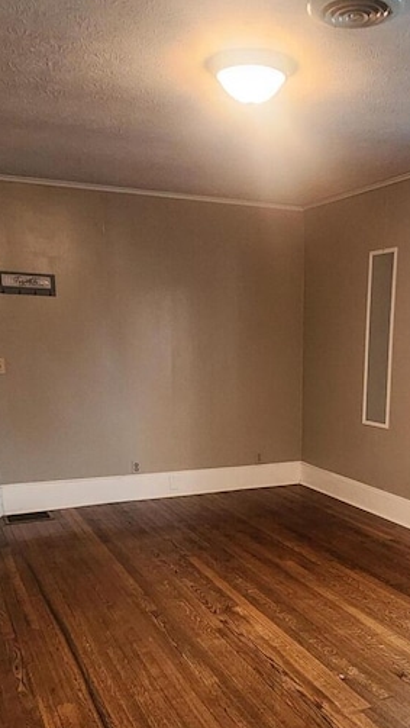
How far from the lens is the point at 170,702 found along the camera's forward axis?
8.14ft

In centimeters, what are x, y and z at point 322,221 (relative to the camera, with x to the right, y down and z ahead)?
(107, -118, 626)

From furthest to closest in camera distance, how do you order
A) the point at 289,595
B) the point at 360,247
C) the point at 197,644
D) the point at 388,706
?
the point at 360,247
the point at 289,595
the point at 197,644
the point at 388,706

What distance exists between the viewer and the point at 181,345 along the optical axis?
6.17 metres

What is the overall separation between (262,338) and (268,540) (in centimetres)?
232

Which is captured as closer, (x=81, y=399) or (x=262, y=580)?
(x=262, y=580)

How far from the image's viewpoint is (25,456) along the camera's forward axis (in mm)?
5637

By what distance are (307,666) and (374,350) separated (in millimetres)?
3240

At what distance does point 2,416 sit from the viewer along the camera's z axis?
5.58 m

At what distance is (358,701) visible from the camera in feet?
7.93

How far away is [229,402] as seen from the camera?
634cm

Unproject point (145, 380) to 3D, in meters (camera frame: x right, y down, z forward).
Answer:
(-0.50, 0.20, 6.04)

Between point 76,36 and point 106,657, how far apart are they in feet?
8.22

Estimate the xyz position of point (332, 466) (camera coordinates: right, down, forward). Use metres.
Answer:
(1.18, 0.95, 6.02)

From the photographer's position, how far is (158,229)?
20.0ft

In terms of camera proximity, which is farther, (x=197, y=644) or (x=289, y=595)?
(x=289, y=595)

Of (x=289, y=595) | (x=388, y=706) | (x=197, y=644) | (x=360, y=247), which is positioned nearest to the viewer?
(x=388, y=706)

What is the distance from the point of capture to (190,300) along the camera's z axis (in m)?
6.21

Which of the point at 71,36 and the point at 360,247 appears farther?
the point at 360,247

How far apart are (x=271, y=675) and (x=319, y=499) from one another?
333cm

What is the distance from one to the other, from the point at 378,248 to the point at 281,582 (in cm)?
285

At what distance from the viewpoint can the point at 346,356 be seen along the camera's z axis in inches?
229

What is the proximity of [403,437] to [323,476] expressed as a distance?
4.29 ft
